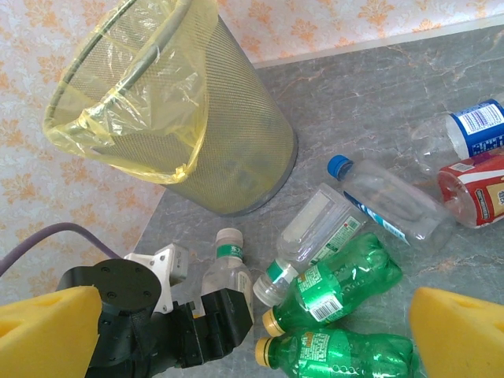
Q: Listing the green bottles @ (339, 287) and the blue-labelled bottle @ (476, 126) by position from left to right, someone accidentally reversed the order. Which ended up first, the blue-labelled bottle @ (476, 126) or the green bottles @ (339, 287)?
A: The blue-labelled bottle.
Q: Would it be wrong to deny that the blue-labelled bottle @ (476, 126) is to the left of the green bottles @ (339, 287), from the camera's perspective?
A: No.
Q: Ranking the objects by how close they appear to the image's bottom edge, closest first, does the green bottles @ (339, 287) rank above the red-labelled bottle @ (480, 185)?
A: Yes.
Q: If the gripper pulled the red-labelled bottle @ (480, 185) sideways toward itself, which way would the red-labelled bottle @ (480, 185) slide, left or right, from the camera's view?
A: Left.
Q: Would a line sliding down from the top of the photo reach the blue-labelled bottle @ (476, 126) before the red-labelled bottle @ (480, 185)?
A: Yes.
